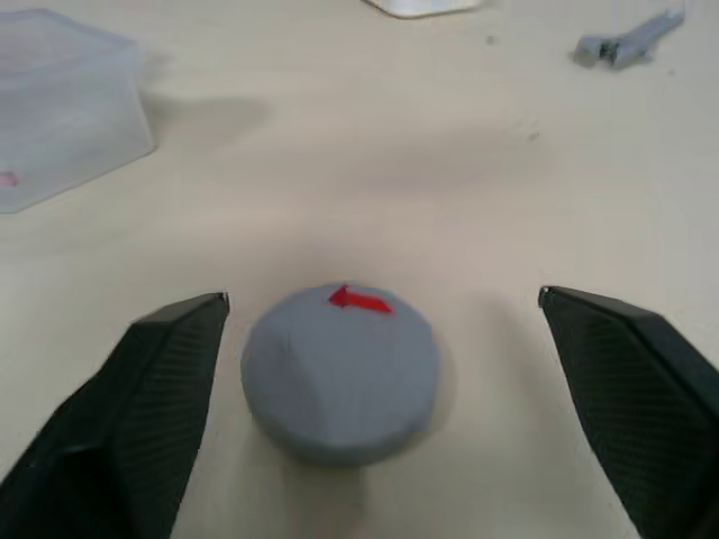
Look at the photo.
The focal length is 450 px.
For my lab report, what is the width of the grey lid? 46 millimeters, roughly.
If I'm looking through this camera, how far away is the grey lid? Around 103 millimeters.
